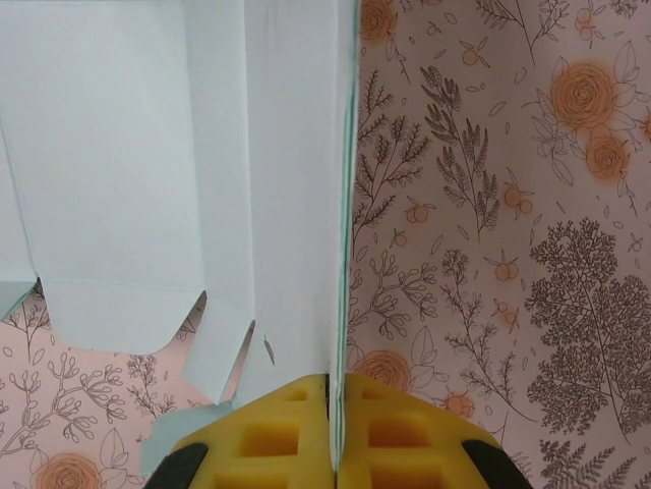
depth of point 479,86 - 9.5 inches.
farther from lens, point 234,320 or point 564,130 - Point 564,130.
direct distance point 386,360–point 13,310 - 8.4 inches.
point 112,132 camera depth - 7.8 inches.
